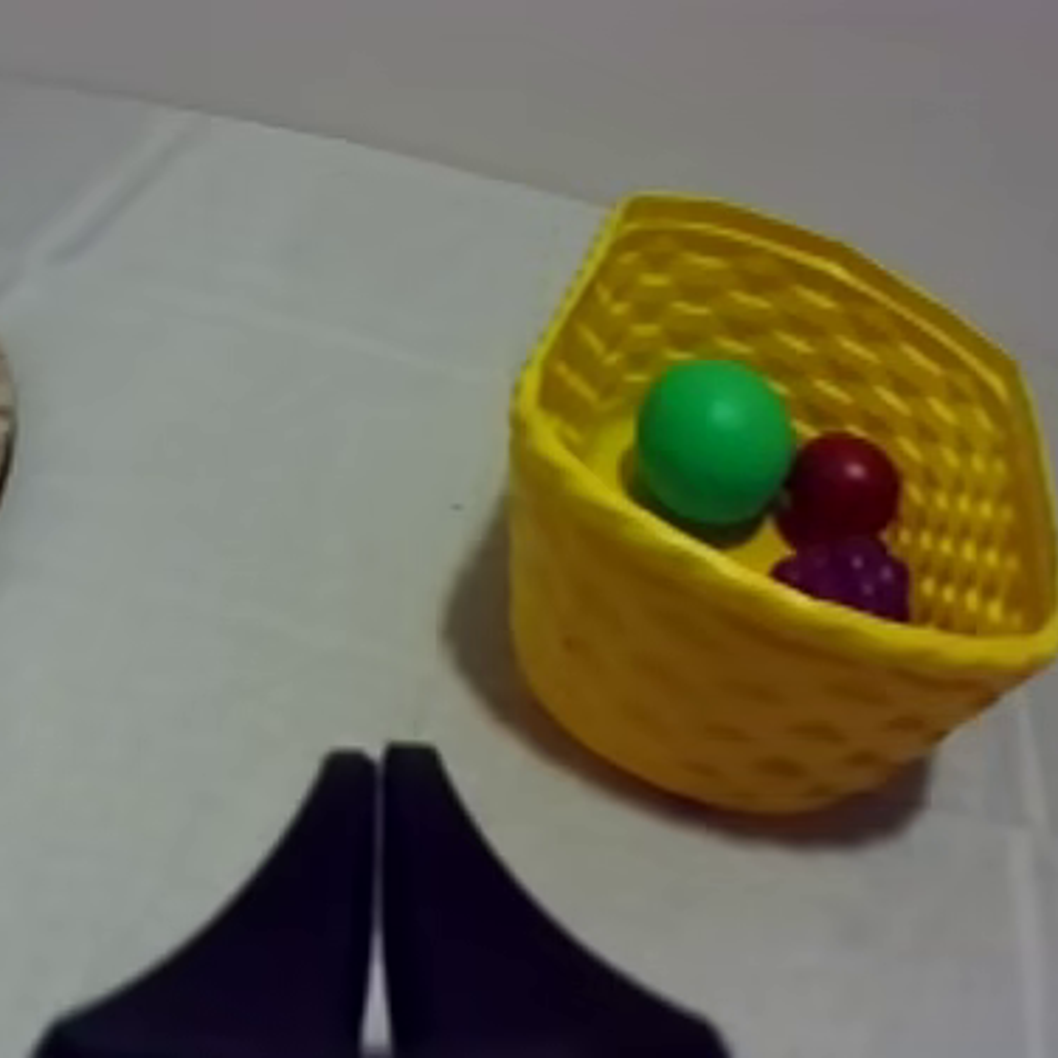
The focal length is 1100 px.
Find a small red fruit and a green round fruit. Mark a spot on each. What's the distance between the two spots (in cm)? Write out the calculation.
Small red fruit: pixel (839, 482), depth ≈ 41.3 cm
Green round fruit: pixel (716, 443), depth ≈ 40.0 cm
Gap in the image plane ≈ 5.7 cm
Depth gap = 41.3 - 40.0 = 1.3 cm
Total distance = sqrt(gap in the image plane^2 + depth gap^2) = sqrt(5.7^2 + 1.3^2) = 5.8 cm
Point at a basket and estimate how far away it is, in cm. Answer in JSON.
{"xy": [749, 693], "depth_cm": 28.0}
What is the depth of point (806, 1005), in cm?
28.8
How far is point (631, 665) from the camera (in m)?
0.295
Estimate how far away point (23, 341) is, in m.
0.438
